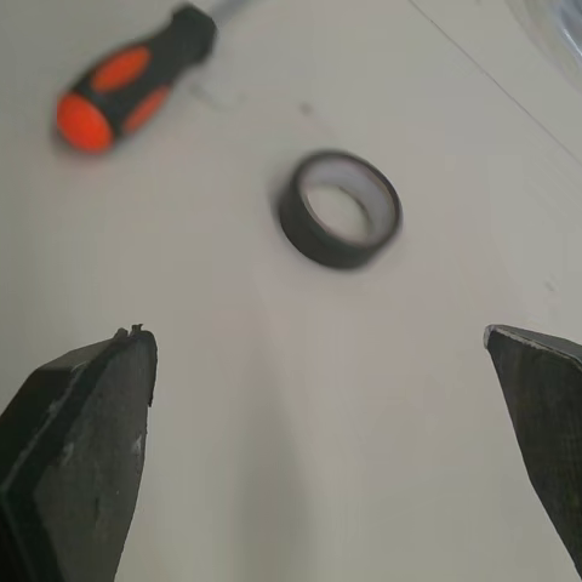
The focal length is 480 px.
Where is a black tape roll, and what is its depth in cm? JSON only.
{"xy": [342, 170], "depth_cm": 20.4}
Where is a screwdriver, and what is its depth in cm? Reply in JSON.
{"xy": [115, 97], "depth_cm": 17.4}
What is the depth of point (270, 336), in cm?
16.9
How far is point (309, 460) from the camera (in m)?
0.154
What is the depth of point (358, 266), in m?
0.193
